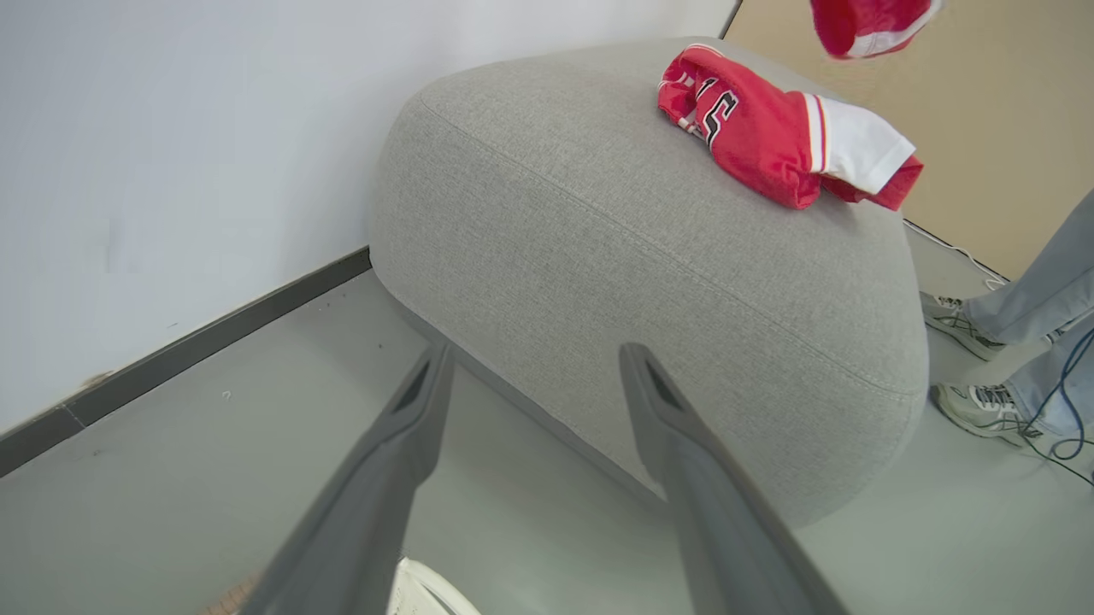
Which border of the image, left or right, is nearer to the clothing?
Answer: Right.
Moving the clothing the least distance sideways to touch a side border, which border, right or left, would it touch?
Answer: Right.
